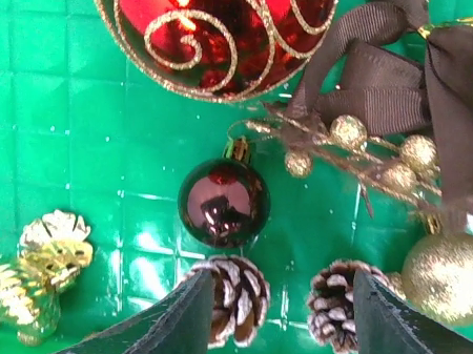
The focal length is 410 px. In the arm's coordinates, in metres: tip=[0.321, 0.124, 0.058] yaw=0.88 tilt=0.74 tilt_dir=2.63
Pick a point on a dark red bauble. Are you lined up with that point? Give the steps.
Dark red bauble: at (223, 200)
Where the gripper would land, going straight down: (298, 255)
Offset right in the picture ≈ -0.025 m
Offset up in the picture ≈ 0.027 m
Picture right, in the arm's axes = (cos(yaw), sin(yaw)) = (cos(0.88), sin(0.88)) = (0.637, 0.771)
Picture up, in the arm's axes = (-sin(yaw), cos(yaw)) = (-0.771, 0.637)
Move = offset right × picture right + offset up × picture up = -0.025 × (0.637, 0.771) + 0.027 × (-0.771, 0.637) = (-0.037, -0.002) m
New position = tip + move = (0.321, 0.124) + (-0.037, -0.002) = (0.284, 0.122) m
Distance to move = √((-0.037)² + (-0.002)²) = 0.037 m
Lined up (within 0.02 m)? 0.037 ≥ 0.02, so no
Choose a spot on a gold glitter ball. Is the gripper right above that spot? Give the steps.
Gold glitter ball: at (452, 273)
Where the gripper would land, going straight down: (298, 255)
Offset right in the picture ≈ 0.061 m
Offset up in the picture ≈ 0.002 m
Picture right, in the arm's axes = (cos(yaw), sin(yaw)) = (cos(0.88), sin(0.88)) = (0.637, 0.771)
Picture up, in the arm's axes = (-sin(yaw), cos(yaw)) = (-0.771, 0.637)
Move = offset right × picture right + offset up × picture up = 0.061 × (0.637, 0.771) + 0.002 × (-0.771, 0.637) = (0.037, 0.048) m
New position = tip + move = (0.321, 0.124) + (0.037, 0.048) = (0.358, 0.172) m
Distance to move = √(0.037² + 0.048²) = 0.061 m
Lined up (within 0.02 m)? 0.061 ≥ 0.02, so no
